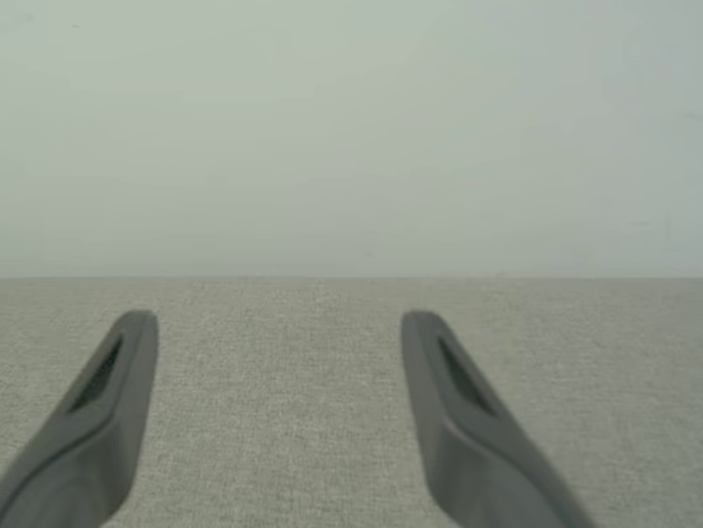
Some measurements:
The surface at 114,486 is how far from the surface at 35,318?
approximately 0.383 metres
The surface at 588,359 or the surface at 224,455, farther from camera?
the surface at 588,359
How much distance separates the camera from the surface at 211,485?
approximately 0.277 metres
